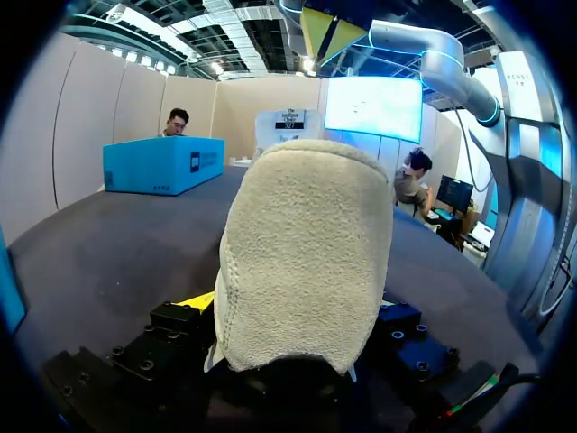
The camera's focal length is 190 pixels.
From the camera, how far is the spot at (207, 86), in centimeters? It's roughly 202.8 centimeters from the lens.
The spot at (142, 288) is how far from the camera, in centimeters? Approximately 13.1 centimeters.
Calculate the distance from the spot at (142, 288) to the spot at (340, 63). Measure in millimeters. 5230 millimeters or so.
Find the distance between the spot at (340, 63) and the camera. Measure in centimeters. About 332.2 centimeters.
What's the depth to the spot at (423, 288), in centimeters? It's roughly 17.9 centimeters from the lens.
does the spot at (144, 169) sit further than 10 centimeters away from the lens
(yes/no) Yes.
